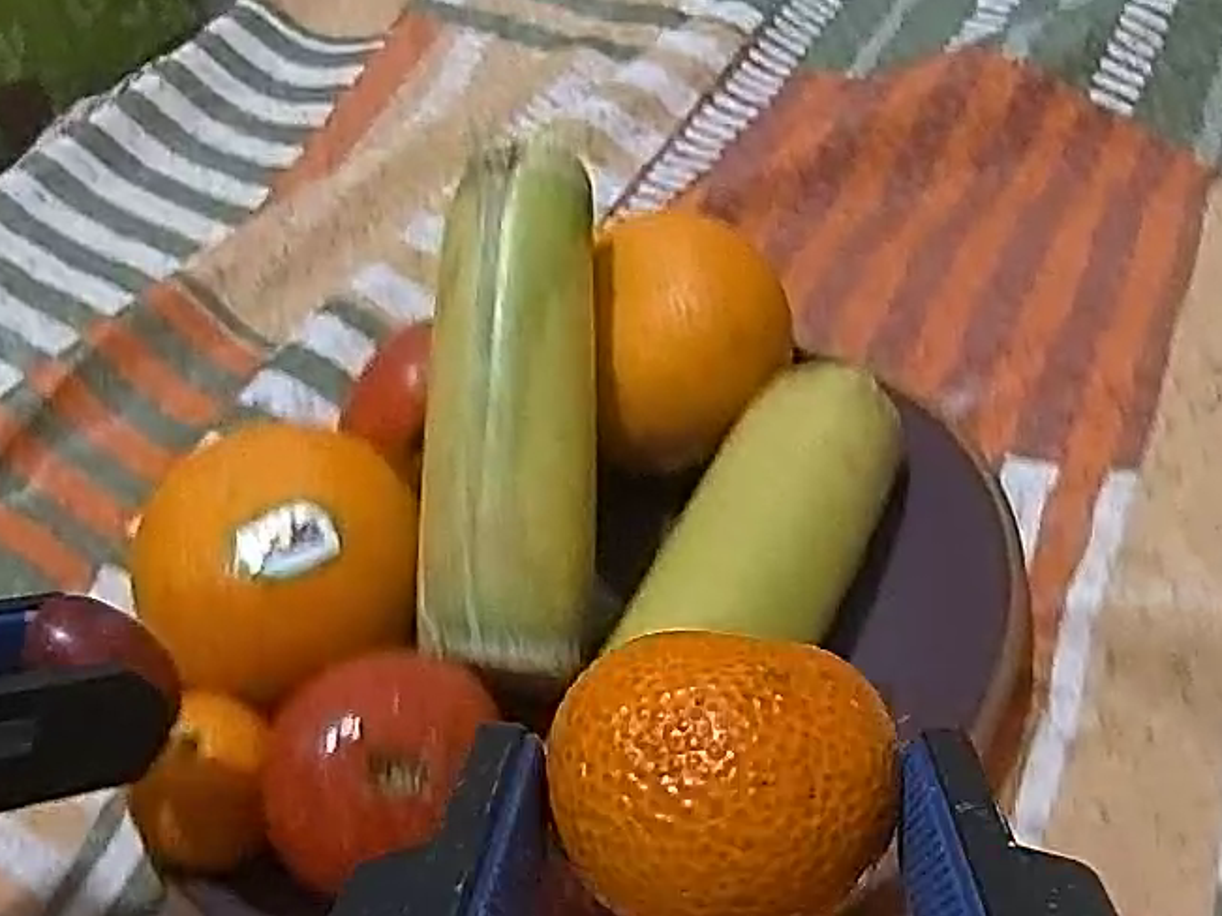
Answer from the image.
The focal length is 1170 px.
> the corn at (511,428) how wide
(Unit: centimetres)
3.3
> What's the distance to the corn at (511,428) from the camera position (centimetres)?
22.0
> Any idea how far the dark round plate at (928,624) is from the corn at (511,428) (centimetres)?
8.8
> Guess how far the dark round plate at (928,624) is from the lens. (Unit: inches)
8.5
